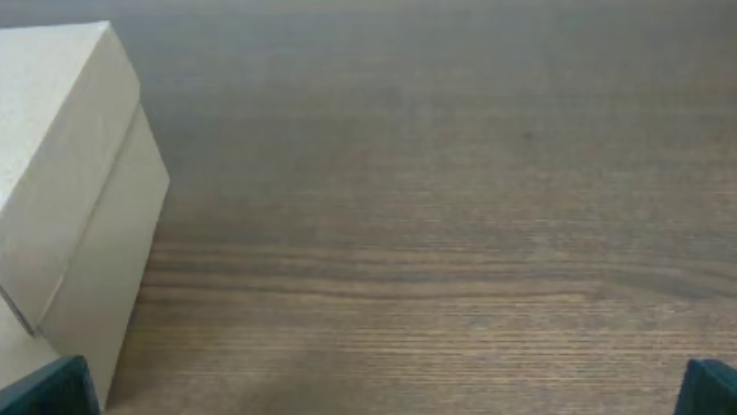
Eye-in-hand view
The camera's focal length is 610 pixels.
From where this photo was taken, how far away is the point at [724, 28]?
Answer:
42.2 cm
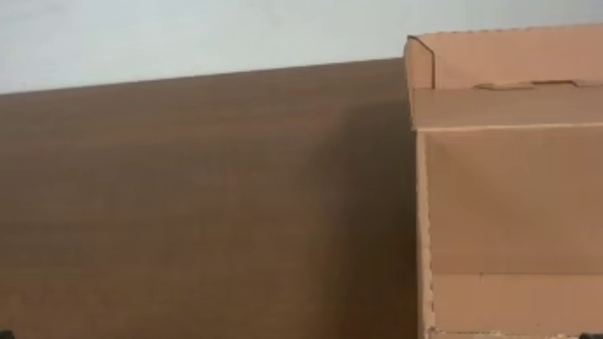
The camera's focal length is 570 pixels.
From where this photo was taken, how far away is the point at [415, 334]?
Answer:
30.6 cm
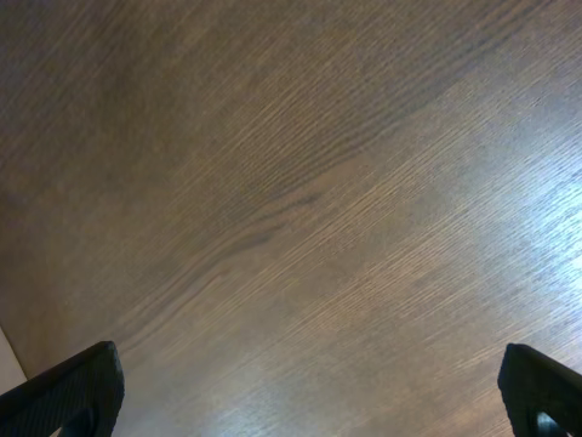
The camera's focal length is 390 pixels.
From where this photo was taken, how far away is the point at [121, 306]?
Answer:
34.4 cm
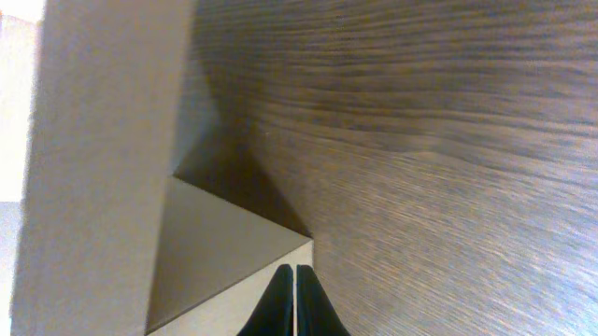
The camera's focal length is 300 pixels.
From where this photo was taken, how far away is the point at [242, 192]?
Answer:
22.5 cm
